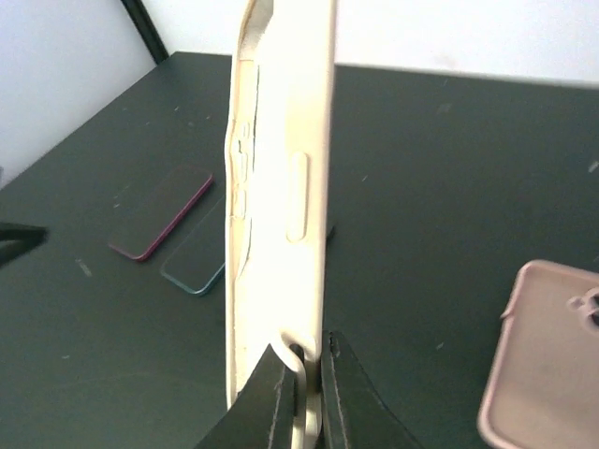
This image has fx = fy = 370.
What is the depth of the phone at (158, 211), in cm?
49.1
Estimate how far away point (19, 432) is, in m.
0.333
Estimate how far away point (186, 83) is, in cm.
70.0
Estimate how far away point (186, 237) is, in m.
0.436
